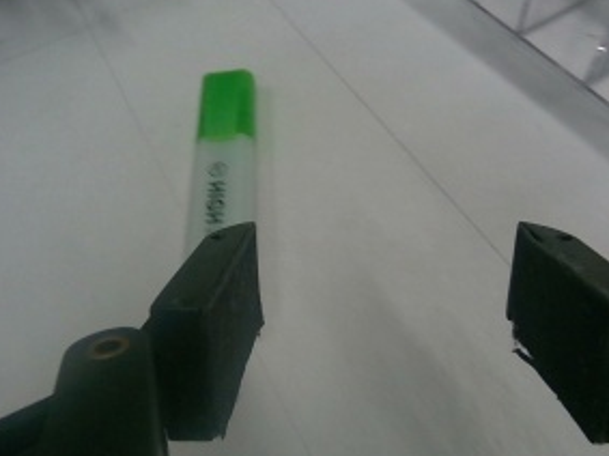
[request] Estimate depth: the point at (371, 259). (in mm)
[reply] The camera is 173 mm from the point at (371, 259).
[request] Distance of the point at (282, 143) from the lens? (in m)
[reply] That's 0.206 m.
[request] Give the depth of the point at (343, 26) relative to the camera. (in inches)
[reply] That's 9.4 in.
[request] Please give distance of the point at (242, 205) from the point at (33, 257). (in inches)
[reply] About 3.5 in apart.
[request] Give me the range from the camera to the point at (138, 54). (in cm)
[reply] The depth is 24.9 cm.
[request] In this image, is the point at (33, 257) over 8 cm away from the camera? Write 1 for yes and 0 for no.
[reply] 1
